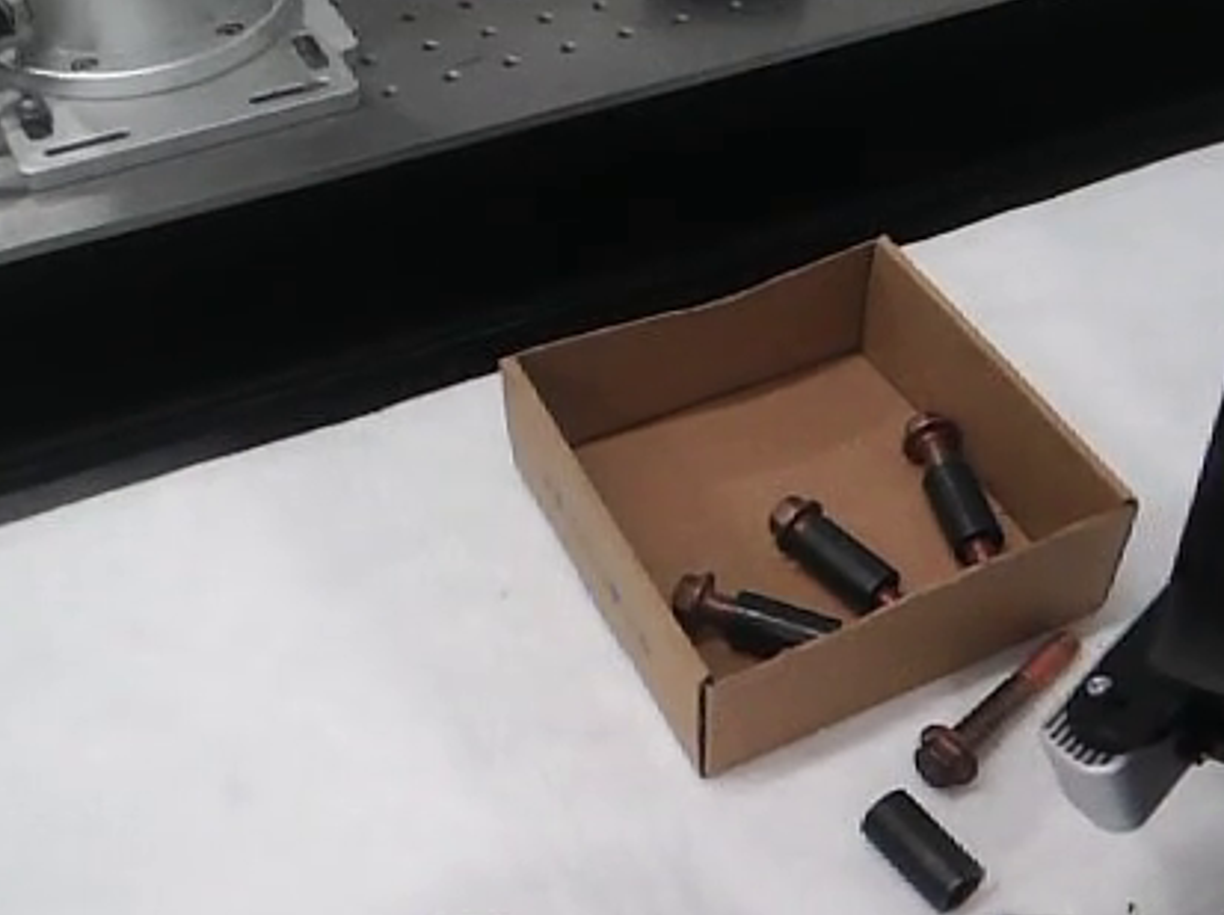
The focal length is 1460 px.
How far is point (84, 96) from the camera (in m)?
0.537
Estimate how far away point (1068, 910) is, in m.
0.411
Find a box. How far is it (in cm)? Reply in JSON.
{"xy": [902, 649], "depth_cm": 43.7}
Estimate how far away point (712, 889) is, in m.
0.415
